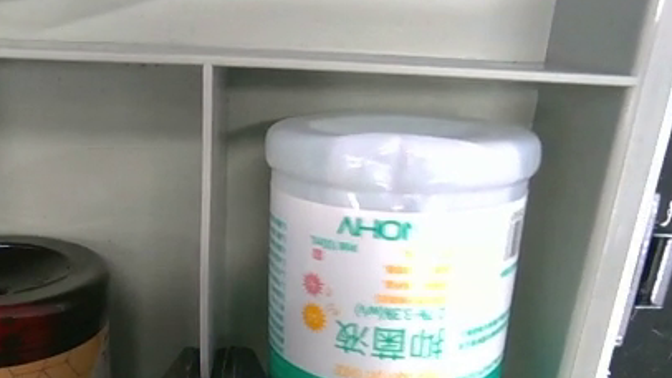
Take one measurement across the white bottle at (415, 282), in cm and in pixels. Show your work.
Actual size ≈ 4.2 cm
Edges: (270, 282), (512, 282)
Size in the image = 512 - 270 = 242 px
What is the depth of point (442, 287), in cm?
10.5
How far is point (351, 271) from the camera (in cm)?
10.6
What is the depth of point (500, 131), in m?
0.108
